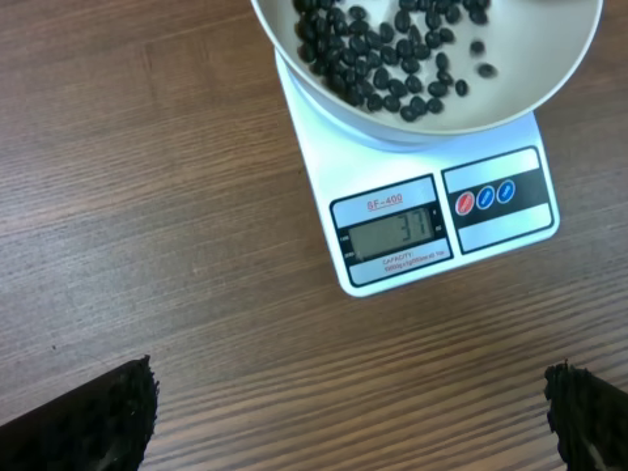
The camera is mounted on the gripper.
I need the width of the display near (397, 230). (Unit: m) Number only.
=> 0.020
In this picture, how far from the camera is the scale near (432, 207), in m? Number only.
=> 0.265
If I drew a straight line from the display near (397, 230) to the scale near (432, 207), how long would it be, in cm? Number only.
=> 2.7
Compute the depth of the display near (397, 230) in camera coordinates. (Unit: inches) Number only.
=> 10.3
